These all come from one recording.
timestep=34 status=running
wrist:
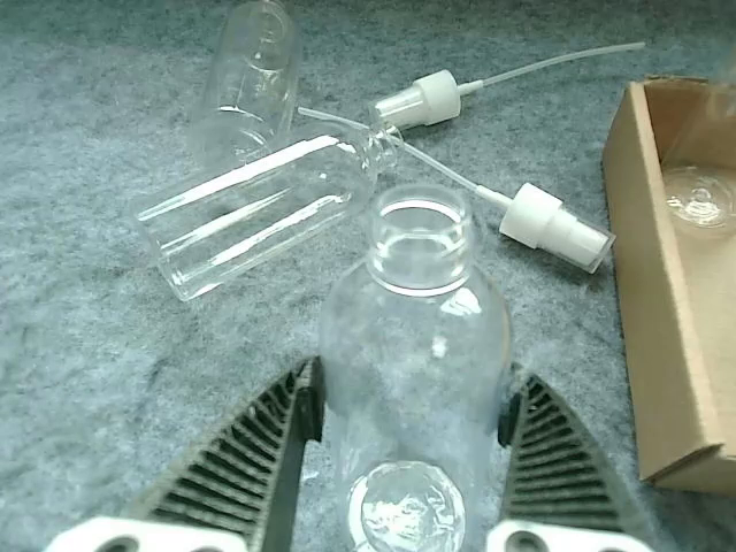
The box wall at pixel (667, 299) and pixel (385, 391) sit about 107 millimeters from each other.
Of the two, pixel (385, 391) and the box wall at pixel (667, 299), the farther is the box wall at pixel (667, 299).
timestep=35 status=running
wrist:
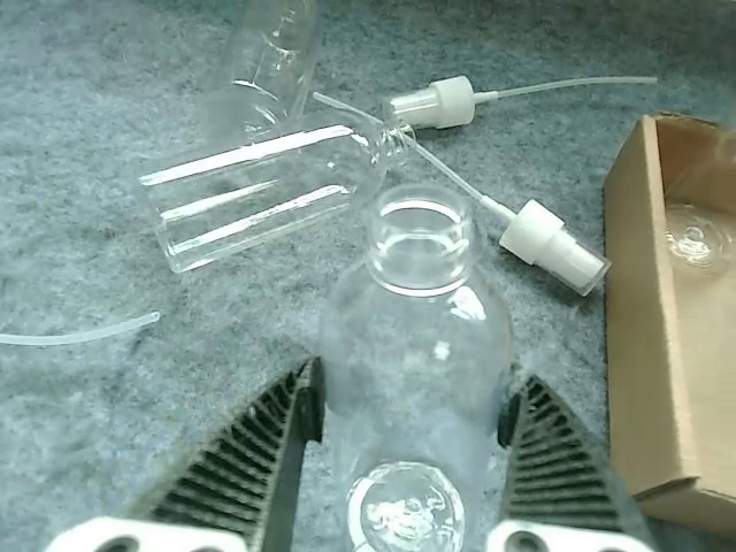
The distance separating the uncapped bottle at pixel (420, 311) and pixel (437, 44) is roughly 248 millimeters.
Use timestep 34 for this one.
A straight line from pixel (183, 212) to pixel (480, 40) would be 204 millimeters long.
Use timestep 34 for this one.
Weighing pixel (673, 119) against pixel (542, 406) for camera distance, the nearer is pixel (542, 406).
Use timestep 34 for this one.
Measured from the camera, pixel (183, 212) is 212 millimeters away.
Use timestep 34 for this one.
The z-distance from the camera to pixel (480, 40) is 309 millimeters.
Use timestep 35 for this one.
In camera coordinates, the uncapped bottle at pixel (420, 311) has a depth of 109 millimeters.
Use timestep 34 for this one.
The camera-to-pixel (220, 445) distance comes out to 95 millimeters.
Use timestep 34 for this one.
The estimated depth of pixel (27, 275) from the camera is 221 millimeters.
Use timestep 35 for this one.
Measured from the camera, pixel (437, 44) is 308 millimeters away.
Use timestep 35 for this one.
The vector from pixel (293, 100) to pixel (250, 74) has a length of 30 millimeters.
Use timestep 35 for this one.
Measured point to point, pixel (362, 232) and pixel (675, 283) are 138 millimeters apart.
